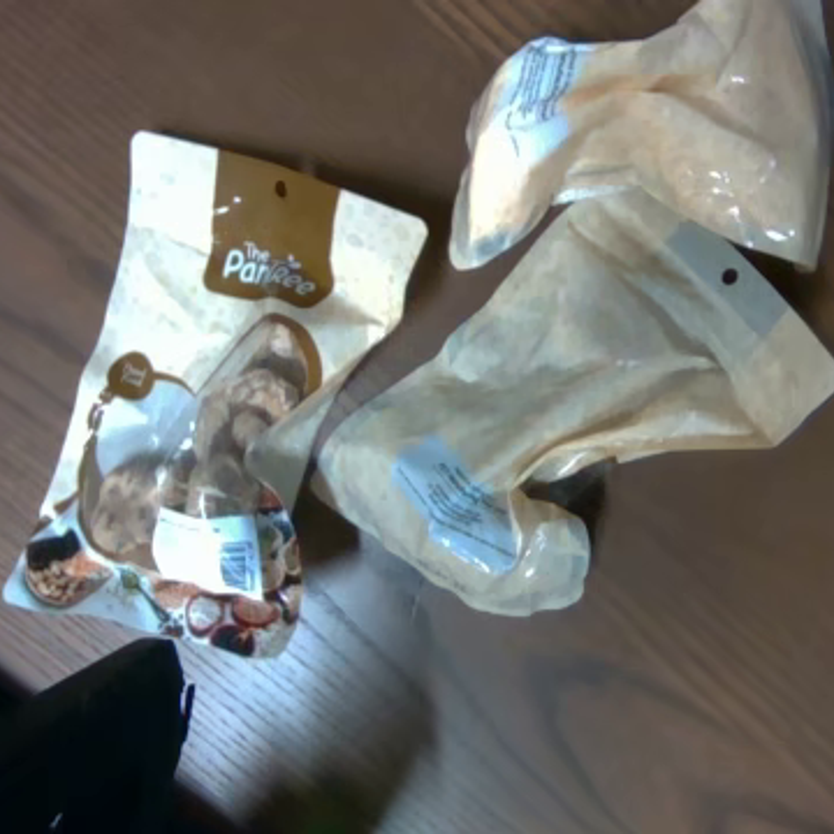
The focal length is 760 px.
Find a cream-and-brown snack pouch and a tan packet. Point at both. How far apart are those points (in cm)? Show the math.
Cream-and-brown snack pouch: at (265, 265), depth ≈ 36.1 cm
Tan packet: at (635, 355), depth ≈ 33.3 cm
Difference in the image plane ≈ 17.8 cm
Depth difference = 36.1 - 33.3 = 2.8 cm
Total distance = √(difference in the image plane² + depth difference²) = √(17.8² + 2.8²) = 18.0 cm
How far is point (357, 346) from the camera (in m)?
0.335
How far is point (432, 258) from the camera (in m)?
0.370
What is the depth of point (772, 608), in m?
0.380
